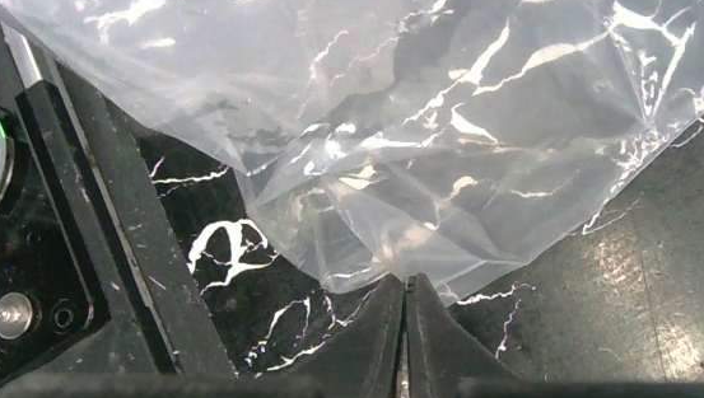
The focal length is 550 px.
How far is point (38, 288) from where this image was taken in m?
0.255

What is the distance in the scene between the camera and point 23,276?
0.848 feet

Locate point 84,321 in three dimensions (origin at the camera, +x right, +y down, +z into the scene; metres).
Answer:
(-0.112, 0.052, 0.244)

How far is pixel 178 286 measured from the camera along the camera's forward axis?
239mm

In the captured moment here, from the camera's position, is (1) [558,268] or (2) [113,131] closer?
(1) [558,268]

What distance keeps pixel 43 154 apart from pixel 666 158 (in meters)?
0.269

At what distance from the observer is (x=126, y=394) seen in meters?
0.034

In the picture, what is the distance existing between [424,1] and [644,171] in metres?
0.111

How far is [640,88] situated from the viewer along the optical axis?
0.194m

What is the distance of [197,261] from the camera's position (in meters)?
0.238

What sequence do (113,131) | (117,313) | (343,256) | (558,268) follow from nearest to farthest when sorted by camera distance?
(558,268) < (343,256) < (117,313) < (113,131)

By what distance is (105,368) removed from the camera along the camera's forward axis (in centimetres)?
24.3

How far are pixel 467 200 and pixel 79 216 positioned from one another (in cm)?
17.6

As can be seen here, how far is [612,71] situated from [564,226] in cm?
6.2

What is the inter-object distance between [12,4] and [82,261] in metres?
0.138

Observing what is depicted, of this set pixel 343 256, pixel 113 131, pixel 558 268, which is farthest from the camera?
pixel 113 131

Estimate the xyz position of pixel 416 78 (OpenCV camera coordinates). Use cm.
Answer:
(2.7, -4.9, 22.3)

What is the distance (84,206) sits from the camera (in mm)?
262

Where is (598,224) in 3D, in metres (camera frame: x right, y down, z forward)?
(0.089, 0.009, 0.190)

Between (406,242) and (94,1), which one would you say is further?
(94,1)

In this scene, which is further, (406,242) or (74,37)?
(74,37)

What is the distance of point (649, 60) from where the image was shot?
0.641 ft

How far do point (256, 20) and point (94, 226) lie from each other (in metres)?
0.117
